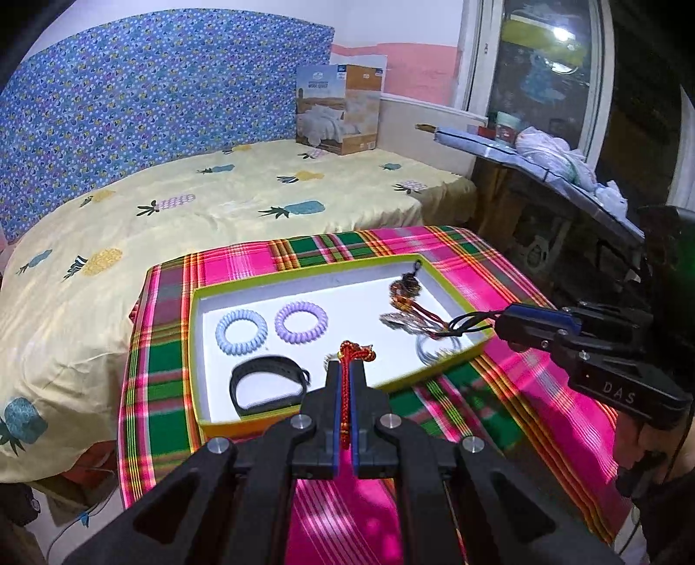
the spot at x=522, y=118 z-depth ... 89.3 centimetres
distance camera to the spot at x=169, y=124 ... 83.0 centimetres
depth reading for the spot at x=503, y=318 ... 15.0 centimetres
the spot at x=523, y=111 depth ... 86.9 centimetres
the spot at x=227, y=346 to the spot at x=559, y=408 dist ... 35.9 centimetres
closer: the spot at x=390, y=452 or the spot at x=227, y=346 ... the spot at x=390, y=452
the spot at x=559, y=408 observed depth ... 20.6 centimetres
